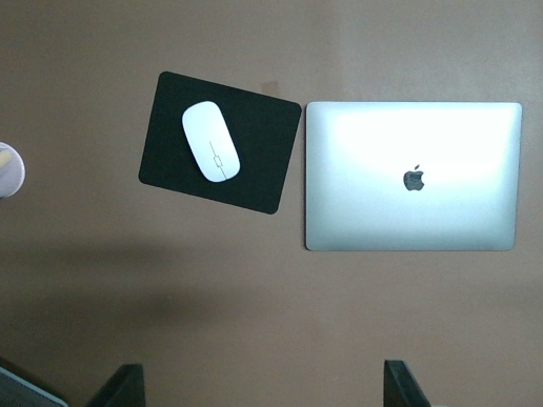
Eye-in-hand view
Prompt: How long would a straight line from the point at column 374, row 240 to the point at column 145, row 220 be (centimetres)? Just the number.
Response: 33.4

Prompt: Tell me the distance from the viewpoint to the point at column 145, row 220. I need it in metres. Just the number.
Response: 0.605

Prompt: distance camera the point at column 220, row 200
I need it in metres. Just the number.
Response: 0.596

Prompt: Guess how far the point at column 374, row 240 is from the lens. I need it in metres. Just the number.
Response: 0.582

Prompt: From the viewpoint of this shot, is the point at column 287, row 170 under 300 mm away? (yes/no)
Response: no

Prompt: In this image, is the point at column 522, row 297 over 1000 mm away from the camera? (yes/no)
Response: no

